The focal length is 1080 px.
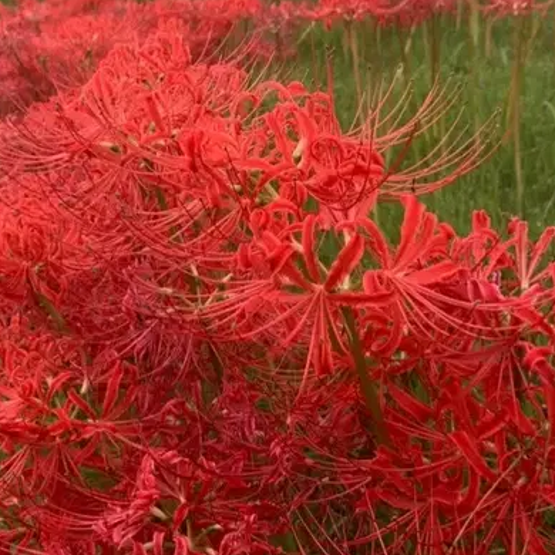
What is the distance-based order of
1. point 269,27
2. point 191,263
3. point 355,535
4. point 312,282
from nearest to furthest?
point 312,282
point 191,263
point 355,535
point 269,27

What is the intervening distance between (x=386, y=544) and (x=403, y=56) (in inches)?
80.6

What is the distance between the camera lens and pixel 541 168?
3.05 m

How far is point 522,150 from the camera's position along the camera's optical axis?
10.3 ft

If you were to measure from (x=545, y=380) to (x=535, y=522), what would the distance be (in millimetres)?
194

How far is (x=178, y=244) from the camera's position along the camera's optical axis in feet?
3.46

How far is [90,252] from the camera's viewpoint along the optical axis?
3.79 feet

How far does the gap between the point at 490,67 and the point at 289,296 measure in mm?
3274

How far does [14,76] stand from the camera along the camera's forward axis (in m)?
3.40

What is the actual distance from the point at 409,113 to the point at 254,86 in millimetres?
2075

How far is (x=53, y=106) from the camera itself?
4.88ft

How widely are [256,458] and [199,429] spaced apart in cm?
7

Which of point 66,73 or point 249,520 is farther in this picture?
point 66,73

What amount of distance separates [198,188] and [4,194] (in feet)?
1.68

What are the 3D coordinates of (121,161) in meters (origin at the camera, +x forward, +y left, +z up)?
(1.12, 0.16, 0.12)

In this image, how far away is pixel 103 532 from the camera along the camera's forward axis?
1.01 metres

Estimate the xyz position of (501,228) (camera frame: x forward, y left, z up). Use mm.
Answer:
(2493, -513, 112)

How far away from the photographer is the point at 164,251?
1011mm

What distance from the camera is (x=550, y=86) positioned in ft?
12.4

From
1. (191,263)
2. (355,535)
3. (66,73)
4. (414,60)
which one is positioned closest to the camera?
(191,263)

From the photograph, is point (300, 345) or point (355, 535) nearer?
point (300, 345)

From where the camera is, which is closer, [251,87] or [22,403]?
[22,403]

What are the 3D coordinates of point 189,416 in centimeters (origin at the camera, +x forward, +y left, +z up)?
(114, 9, -15)
